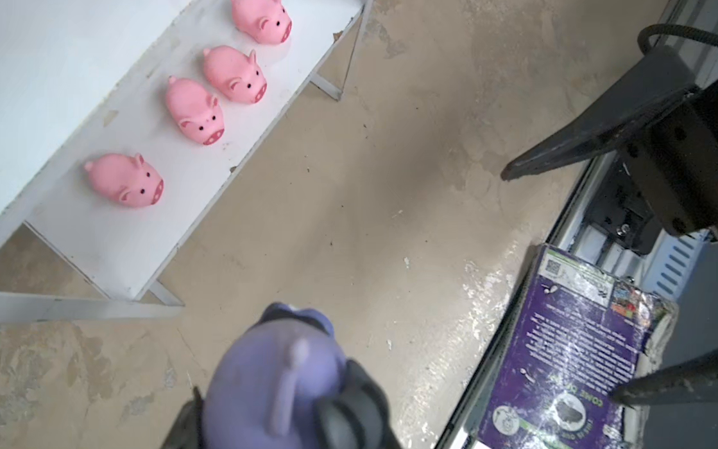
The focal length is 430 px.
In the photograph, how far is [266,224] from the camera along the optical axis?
460 millimetres

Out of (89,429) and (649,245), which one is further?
(649,245)

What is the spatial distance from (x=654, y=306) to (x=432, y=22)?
36.8 cm

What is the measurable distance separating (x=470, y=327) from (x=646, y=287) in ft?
0.635

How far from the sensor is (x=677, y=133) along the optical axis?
23.4 centimetres

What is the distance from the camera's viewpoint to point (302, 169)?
47.8 cm

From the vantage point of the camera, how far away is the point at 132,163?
0.868 ft

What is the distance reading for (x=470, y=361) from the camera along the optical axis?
47.6 cm

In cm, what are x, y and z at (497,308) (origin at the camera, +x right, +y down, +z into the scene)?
(13.8, 7.9, 49.0)

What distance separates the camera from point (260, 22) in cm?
29.7

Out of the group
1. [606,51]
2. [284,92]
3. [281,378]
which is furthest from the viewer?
[606,51]

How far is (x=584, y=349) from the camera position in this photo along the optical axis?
46.8cm

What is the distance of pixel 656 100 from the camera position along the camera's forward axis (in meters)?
0.205

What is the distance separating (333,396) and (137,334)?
407 millimetres

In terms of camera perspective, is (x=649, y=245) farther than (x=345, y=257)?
Yes

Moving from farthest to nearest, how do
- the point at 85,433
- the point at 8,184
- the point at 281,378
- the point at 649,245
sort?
the point at 649,245 → the point at 85,433 → the point at 8,184 → the point at 281,378

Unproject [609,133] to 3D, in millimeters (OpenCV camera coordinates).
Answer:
(118, -42, 228)

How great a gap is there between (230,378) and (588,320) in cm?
46.2

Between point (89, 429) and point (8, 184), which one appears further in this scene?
point (89, 429)

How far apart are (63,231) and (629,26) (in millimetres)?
668

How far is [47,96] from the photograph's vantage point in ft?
0.399

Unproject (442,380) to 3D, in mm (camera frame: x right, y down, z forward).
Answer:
(77, 143, 467)

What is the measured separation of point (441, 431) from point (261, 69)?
363 millimetres
